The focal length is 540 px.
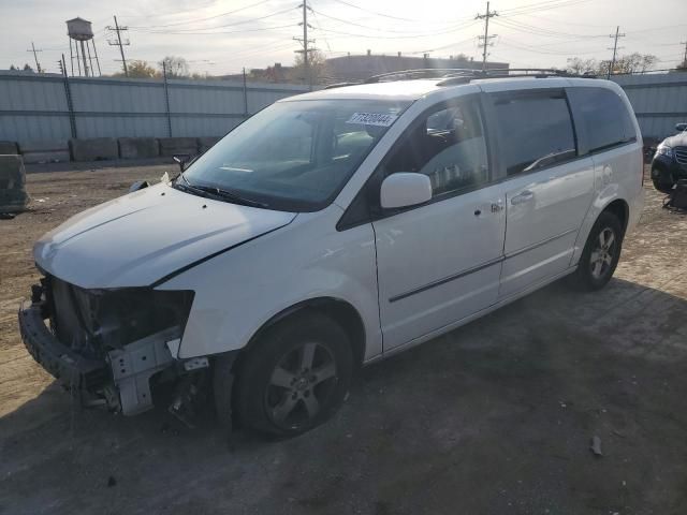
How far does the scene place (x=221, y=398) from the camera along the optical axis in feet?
8.79

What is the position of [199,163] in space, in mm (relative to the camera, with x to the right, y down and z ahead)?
(-1045, -680, 3885)

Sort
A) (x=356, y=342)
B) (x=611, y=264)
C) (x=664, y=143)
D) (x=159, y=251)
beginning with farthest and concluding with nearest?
(x=664, y=143)
(x=611, y=264)
(x=356, y=342)
(x=159, y=251)

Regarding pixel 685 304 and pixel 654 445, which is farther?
pixel 685 304

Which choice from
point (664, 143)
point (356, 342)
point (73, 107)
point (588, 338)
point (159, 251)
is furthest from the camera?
point (73, 107)

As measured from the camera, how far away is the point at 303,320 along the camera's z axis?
111 inches

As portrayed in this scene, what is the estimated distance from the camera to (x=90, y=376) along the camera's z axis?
8.18 ft

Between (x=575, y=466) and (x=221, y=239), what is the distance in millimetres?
2144

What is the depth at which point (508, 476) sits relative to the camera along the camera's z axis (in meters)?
2.70

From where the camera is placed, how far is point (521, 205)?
3795mm

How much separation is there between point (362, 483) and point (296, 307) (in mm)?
930

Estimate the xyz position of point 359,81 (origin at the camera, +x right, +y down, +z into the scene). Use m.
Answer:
(0.13, -1.51, 4.59)

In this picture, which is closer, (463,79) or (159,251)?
(159,251)

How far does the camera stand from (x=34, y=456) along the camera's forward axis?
286 centimetres

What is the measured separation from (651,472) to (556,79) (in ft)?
10.1

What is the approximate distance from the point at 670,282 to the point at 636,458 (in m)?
3.19

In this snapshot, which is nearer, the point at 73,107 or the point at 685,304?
the point at 685,304

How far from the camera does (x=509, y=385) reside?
3.54 m

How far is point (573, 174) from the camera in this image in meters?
4.27

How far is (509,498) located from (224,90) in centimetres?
2232

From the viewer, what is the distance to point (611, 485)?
2.63m

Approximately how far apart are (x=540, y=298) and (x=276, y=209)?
311 cm

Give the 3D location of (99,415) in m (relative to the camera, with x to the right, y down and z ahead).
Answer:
(-1.45, 0.94, 3.20)
